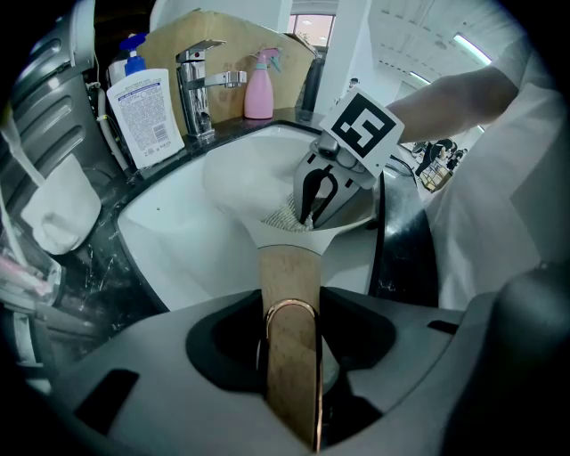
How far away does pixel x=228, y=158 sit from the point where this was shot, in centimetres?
23.6 cm.
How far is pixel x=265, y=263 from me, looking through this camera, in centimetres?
10.5 cm.
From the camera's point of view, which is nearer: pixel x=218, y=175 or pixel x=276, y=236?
Pixel x=276, y=236.
